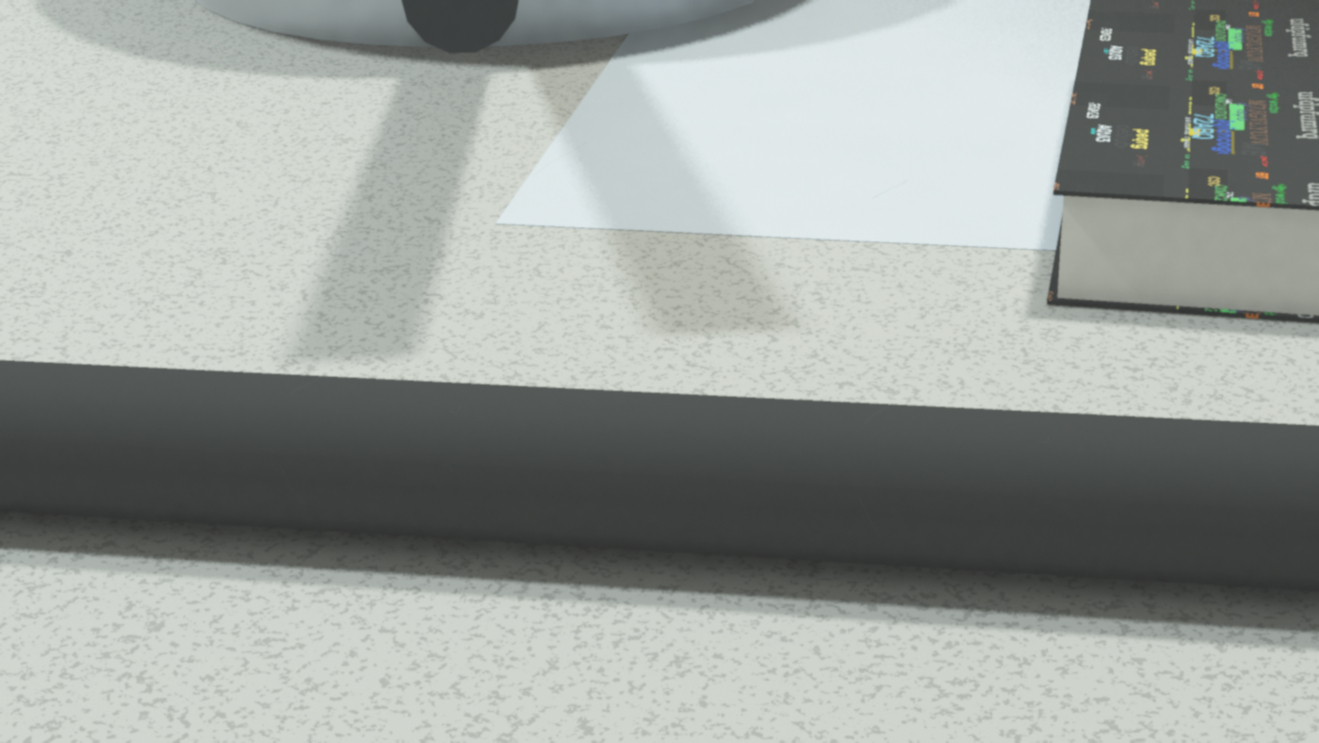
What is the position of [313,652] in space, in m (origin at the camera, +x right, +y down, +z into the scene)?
(-0.051, 0.041, 0.321)

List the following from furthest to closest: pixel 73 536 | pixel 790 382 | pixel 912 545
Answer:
pixel 790 382, pixel 73 536, pixel 912 545

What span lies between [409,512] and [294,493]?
1.8 cm

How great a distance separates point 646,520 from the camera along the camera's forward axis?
0.333 metres

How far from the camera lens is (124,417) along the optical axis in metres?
0.344

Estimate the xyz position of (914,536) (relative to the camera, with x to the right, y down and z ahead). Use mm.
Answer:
(38, 24, 327)

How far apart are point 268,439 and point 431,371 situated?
0.241 ft

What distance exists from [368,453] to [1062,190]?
6.12 inches

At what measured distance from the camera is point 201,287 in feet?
1.476

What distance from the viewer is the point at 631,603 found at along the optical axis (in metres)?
0.332

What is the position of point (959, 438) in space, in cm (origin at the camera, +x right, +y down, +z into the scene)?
(4.4, 1.0, 32.6)

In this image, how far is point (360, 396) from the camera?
1.120 feet

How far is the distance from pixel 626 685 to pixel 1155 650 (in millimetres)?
76

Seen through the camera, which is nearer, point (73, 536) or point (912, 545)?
point (912, 545)

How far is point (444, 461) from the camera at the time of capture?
0.335 m

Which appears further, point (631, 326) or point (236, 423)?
point (631, 326)

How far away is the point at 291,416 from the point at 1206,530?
138 millimetres

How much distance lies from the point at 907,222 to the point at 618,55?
145 mm

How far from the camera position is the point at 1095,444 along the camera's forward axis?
0.323 meters

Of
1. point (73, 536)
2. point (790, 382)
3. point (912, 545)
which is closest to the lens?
point (912, 545)

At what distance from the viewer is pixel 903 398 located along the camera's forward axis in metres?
0.395

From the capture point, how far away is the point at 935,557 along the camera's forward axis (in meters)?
0.329
